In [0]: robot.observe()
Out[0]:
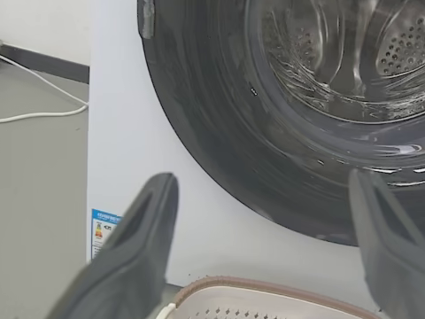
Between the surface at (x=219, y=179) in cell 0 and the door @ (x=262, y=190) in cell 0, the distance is fifty millimetres.
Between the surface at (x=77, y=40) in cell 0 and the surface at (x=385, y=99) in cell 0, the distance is eight hundred ninety-seven millimetres.
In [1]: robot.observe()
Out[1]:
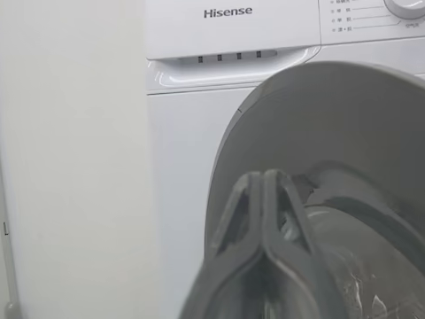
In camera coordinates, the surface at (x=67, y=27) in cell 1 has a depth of one thousand one hundred ninety-eight millimetres.
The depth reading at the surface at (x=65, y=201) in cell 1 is one thousand two hundred forty-five millimetres.
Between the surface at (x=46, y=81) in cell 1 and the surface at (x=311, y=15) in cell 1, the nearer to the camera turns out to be the surface at (x=311, y=15) in cell 1.
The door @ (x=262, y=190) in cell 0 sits five hundred millimetres from the camera.
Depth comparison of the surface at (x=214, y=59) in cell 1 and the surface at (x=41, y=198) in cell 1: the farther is the surface at (x=41, y=198) in cell 1.
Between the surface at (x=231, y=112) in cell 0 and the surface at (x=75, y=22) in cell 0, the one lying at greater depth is the surface at (x=75, y=22) in cell 0.
